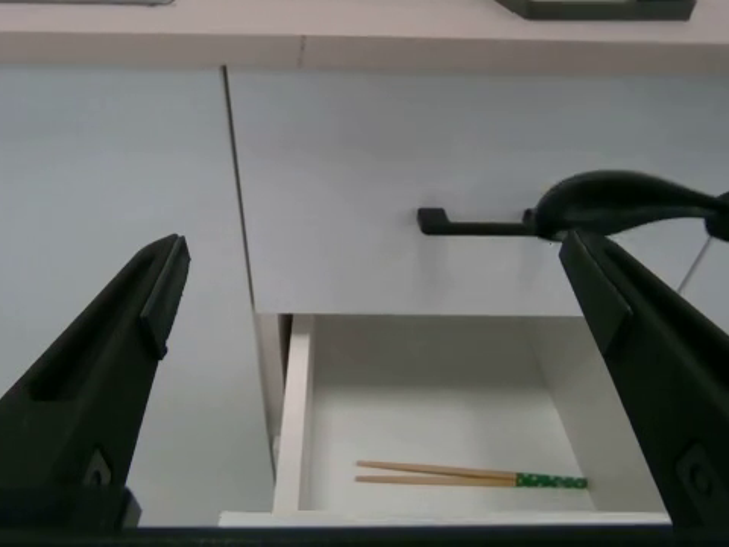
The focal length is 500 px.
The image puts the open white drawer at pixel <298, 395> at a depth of 16.3 inches.
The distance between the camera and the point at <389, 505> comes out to 19.0 inches.
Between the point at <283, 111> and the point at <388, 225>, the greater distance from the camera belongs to the point at <388, 225>.
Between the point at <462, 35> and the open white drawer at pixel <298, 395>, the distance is 11.5 inches.
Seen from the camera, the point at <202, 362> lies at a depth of 18.1 inches.
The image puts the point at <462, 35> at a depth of 11.8 inches.
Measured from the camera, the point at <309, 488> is 17.9 inches away.
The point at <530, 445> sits 21.4 inches from the camera.
